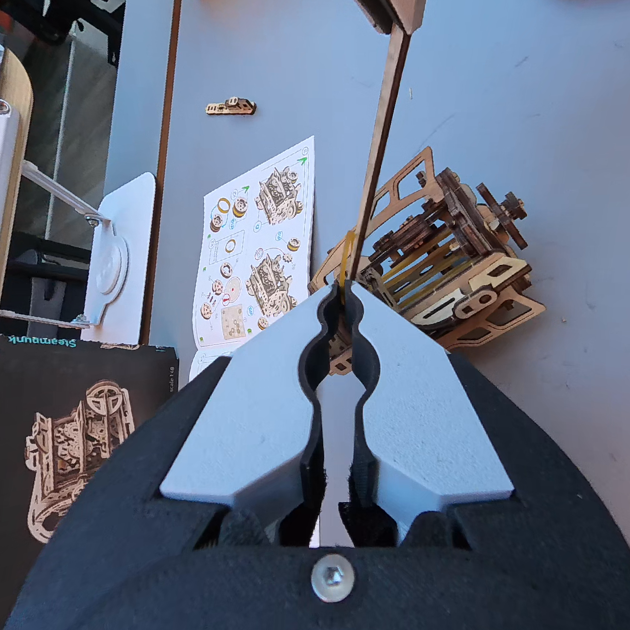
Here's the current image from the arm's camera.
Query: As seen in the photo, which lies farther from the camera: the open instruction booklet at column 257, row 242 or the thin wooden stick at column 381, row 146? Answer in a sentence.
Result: Comparing the thin wooden stick at column 381, row 146 and the open instruction booklet at column 257, row 242, the more distant object is the open instruction booklet.
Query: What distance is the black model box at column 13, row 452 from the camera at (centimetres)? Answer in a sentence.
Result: The z-distance from the camera to the black model box at column 13, row 452 is 26.5 cm.
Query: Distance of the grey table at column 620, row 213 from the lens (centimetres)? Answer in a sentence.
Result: Seen from the camera, the grey table at column 620, row 213 lies at a depth of 14.8 cm.
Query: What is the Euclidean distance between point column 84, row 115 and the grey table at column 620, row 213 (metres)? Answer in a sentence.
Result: The actual distance between point column 84, row 115 and the grey table at column 620, row 213 is close to 4.145 m.
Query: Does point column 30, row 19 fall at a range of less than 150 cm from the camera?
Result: Nope.
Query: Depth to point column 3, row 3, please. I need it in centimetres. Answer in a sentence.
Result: Seen from the camera, point column 3, row 3 lies at a depth of 214.8 cm.
